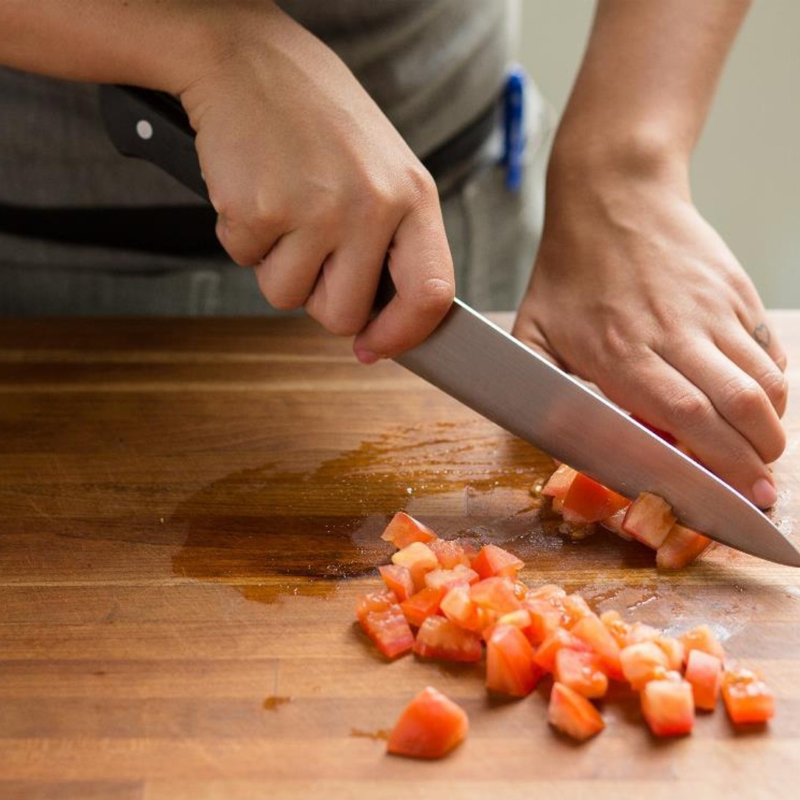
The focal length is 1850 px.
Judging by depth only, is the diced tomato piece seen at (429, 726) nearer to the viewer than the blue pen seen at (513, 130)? Yep.
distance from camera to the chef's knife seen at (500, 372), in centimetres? Relative to the camera, the chef's knife seen at (500, 372) sits at a depth of 71.7 cm.
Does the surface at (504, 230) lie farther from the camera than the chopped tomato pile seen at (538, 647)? Yep.
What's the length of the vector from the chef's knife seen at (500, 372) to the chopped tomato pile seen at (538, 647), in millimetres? The chef's knife seen at (500, 372) and the chopped tomato pile seen at (538, 647) are 114 mm apart.
